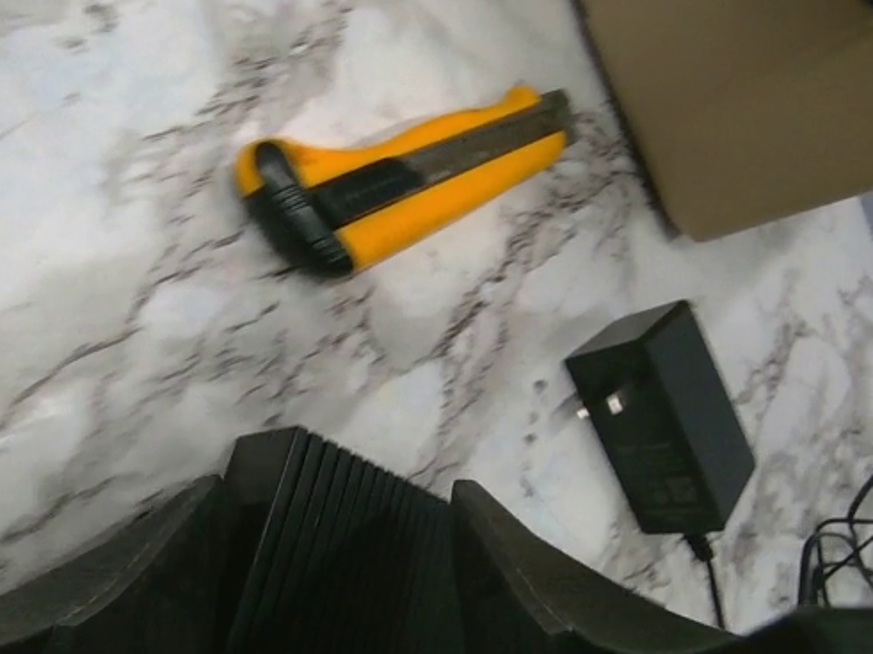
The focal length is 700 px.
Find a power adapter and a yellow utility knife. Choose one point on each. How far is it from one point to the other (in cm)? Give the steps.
Power adapter: at (649, 384), depth ≈ 23.1 cm
Yellow utility knife: at (336, 210), depth ≈ 17.5 cm
Difference across the image ≈ 11.0 cm
Depth difference = 23.1 − 17.5 = 5.6 cm
Total distance = √(difference across the image² + depth difference²) = √(11.0² + 5.6²) = 12.3 cm
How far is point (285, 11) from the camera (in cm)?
20.0
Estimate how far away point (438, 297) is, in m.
0.217
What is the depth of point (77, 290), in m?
0.153
